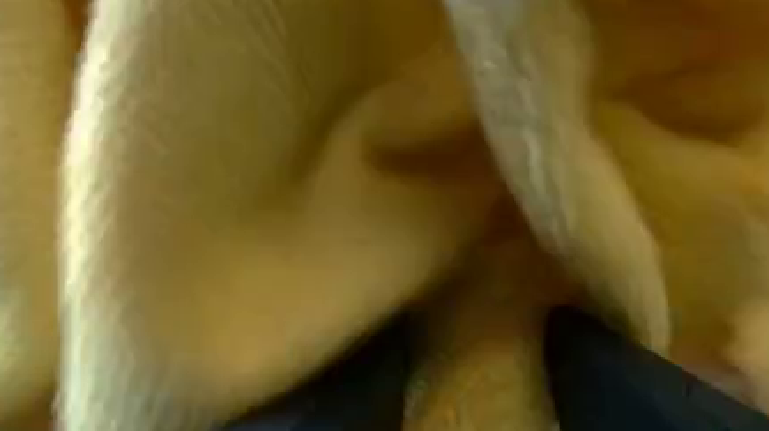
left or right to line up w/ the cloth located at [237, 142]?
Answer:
Left
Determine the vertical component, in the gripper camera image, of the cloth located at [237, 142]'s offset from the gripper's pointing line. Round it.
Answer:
Up by 4 cm
